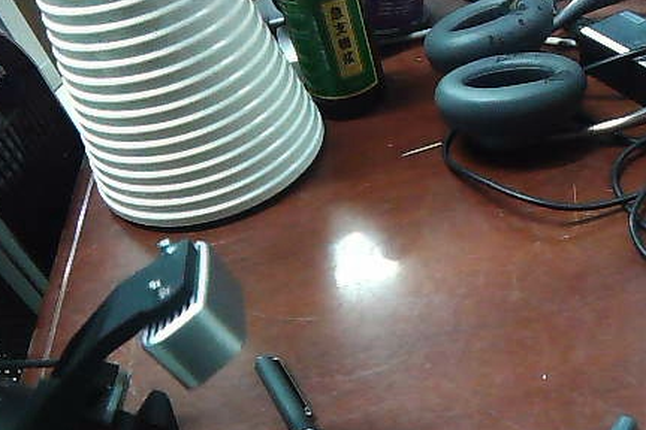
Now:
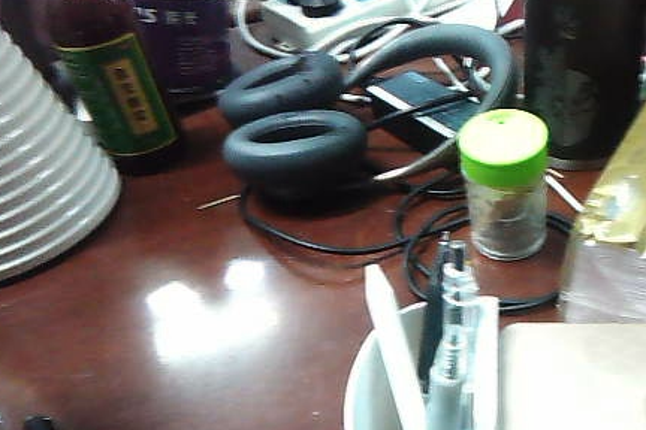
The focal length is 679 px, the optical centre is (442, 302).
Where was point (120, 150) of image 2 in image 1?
[324, 92]
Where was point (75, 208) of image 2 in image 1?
[288, 150]
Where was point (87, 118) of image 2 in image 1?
[294, 59]
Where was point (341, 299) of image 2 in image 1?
[559, 257]
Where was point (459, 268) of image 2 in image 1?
out of view
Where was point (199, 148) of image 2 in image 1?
[396, 93]
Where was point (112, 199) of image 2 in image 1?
[318, 143]
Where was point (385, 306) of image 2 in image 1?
out of view
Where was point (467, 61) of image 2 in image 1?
out of view
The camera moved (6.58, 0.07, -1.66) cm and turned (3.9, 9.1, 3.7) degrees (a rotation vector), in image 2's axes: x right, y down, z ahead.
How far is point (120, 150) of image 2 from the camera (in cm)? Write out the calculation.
Match in image 1: (324, 92)
Lens distortion: small
Corrected for the turn = (324, 92) rotated by (-3.9, -9.1, -3.7) degrees = (200, 146)
Parallax in x = 200 − 120 = 80 px
Pixels from centre = 200 − 442 = -242 px
Depth = (focal length × move right − pixels from centre × move ahead) / parallax = (679 × 6.58 − (-242) × (-1.66)) / 80 = (4467.82 − 401.72) / 80 = 4066.1 / 80 = 50.8 cm
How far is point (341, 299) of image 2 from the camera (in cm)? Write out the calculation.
Match in image 1: (559, 257)
Lens distortion: small
Corrected for the turn = (559, 257) rotated by (-3.9, -9.1, -3.7) degrees = (448, 300)
Parallax in x = 448 − 341 = 107 px
Pixels from centre = 448 − 442 = 6 px
Depth = (focal length × move right − pixels from centre × move ahead) / parallax = (679 × 6.58 − 6 × (-1.66)) / 107 = (4467.82 − (-9.96)) / 107 = 4477.78 / 107 = 41.8 cm
